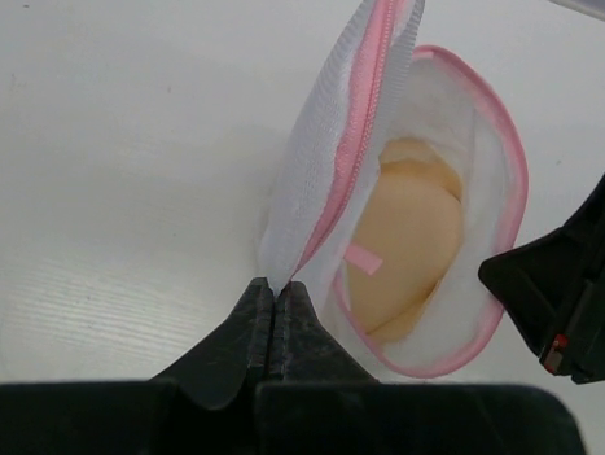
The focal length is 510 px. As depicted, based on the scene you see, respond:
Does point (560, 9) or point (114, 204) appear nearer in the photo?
point (114, 204)

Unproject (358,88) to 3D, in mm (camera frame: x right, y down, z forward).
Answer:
(14, -35, 129)

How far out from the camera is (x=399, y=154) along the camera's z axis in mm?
373

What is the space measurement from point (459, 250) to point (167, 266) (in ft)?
0.702

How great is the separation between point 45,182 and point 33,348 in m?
0.121

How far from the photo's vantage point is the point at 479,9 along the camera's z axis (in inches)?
20.36

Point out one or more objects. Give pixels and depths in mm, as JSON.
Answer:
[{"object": "laundry bag", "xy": [470, 197], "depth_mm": 364}, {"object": "bra", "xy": [404, 233], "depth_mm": 370}]

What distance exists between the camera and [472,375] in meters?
0.400

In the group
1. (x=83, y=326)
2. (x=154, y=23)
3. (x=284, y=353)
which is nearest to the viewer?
(x=284, y=353)

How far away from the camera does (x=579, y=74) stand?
0.520 m

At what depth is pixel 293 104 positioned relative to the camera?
0.438 m

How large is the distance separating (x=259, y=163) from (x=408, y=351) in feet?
0.613

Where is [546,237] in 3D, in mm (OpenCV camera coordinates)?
(122, 5, 253)

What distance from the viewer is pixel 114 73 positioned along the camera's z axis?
413 mm

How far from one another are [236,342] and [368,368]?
31.7cm

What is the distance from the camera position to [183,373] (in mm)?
80

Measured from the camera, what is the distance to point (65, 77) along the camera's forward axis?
0.403 m
